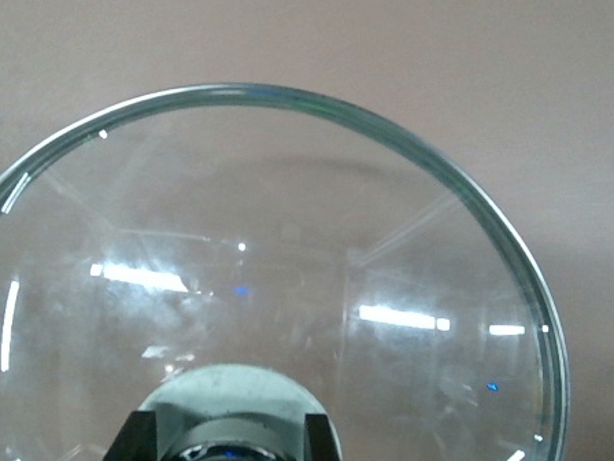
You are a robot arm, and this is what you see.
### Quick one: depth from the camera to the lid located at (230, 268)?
~27.4 cm

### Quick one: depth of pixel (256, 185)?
~29.2 cm

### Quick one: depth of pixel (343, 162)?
~30.6 cm

